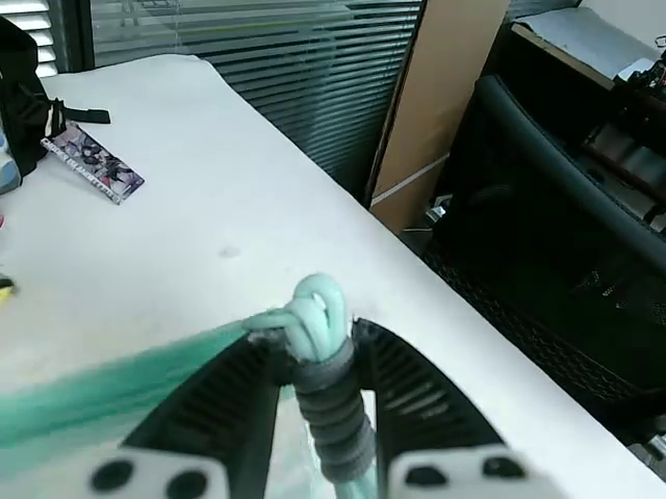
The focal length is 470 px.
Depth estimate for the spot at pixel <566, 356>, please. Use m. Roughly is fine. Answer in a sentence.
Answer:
Relative to the camera, the spot at pixel <566, 356> sits at a depth of 0.67 meters.
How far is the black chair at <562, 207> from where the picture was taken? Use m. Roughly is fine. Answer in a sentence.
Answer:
Relative to the camera, the black chair at <562, 207> sits at a depth of 0.53 meters.
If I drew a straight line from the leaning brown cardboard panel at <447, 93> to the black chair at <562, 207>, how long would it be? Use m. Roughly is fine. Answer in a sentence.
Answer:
The Euclidean distance from the leaning brown cardboard panel at <447, 93> to the black chair at <562, 207> measures 0.95 meters.
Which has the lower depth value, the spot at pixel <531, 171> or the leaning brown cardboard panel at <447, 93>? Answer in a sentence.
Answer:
Comparing the spot at pixel <531, 171> with the leaning brown cardboard panel at <447, 93>, the nearer to the camera is the spot at pixel <531, 171>.
